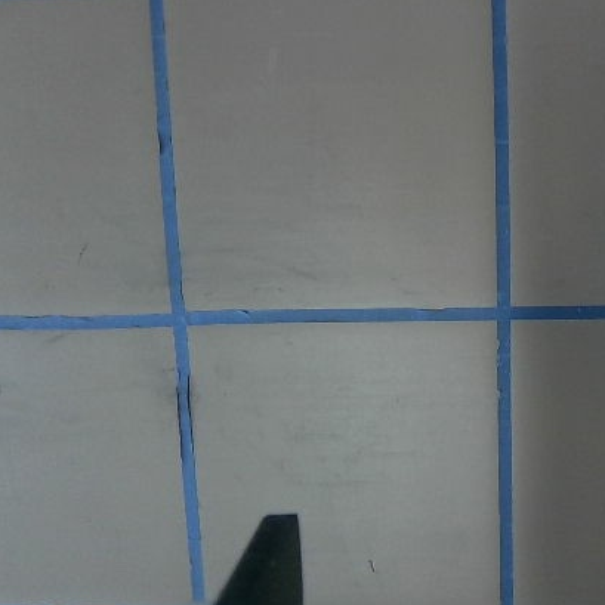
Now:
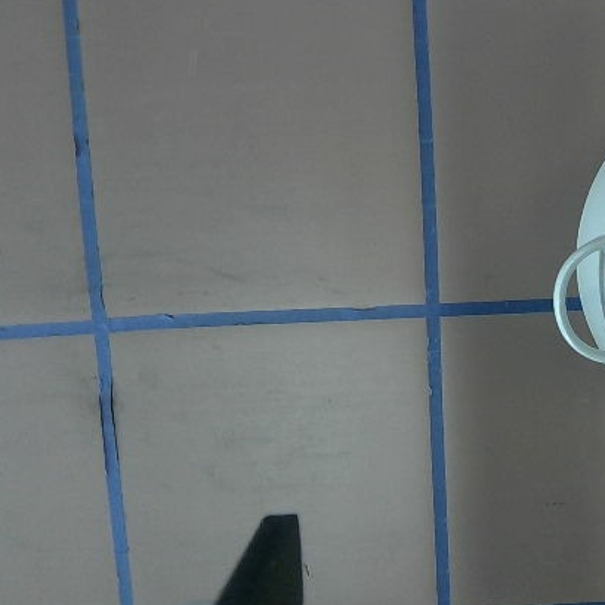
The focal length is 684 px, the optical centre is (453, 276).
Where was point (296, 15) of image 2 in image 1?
[375, 15]
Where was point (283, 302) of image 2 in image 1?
[355, 301]
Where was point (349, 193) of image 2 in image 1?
[423, 193]
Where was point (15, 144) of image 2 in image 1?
[103, 141]
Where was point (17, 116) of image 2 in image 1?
[105, 113]
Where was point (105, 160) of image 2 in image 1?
[187, 158]
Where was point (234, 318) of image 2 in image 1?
[307, 316]
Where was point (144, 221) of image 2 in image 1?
[222, 218]
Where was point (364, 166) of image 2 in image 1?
[439, 167]
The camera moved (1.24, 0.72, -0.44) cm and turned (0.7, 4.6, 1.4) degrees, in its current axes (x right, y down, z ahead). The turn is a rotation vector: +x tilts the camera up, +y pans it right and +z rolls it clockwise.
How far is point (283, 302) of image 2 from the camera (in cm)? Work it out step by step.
In image 1: (355, 301)
Lens distortion: small
Without the rotation = (355, 301) rotated by (-0.7, -4.6, -1.4) degrees = (299, 313)
Disparity in x = 299 − 283 = 16 px
Pixels from centre = 299 − 453 = -154 px
Depth = (focal length × move right − pixels from centre × move ahead) ÷ disparity = (684 × 1.24 − (-154) × (-0.44)) ÷ 16 = (848.16 − 67.76) ÷ 16 = 780.4 ÷ 16 = 48.8 cm
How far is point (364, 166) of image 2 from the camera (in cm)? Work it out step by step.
In image 1: (439, 167)
Lens distortion: small
Without the rotation = (439, 167) rotated by (-0.7, -4.6, -1.4) degrees = (381, 176)
Disparity in x = 381 − 364 = 17 px
Pixels from centre = 381 − 453 = -72 px
Depth = (focal length × move right − pixels from centre × move ahead) ÷ disparity = (684 × 1.24 − (-72) × (-0.44)) ÷ 17 = (848.16 − 31.68) ÷ 17 = 816.48 ÷ 17 = 48.0 cm
